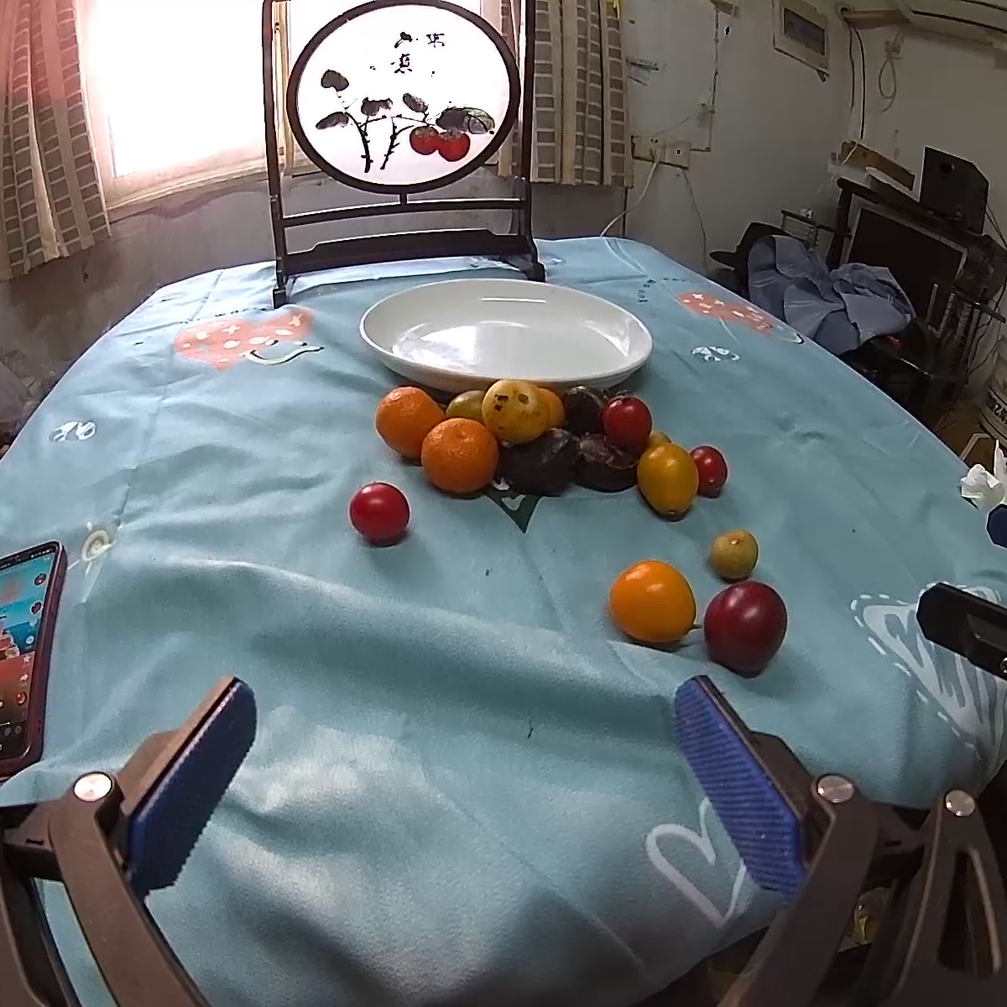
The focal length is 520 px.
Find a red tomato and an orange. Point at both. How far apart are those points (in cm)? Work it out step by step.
Red tomato: pixel (380, 513), depth: about 26.1 cm
Orange: pixel (460, 452), depth: about 28.4 cm
Difference in the image plane: about 5.3 cm
Depth difference = 28.4 - 26.1 = 2.3 cm
Distance = sqrt(difference in the image plane^2 + depth difference^2) = sqrt(5.3^2 + 2.3^2) = 5.8 cm
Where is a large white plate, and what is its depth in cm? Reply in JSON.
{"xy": [446, 335], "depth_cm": 46.6}
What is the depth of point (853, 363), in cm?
86.9
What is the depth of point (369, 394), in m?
0.386
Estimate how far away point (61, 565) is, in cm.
25.0
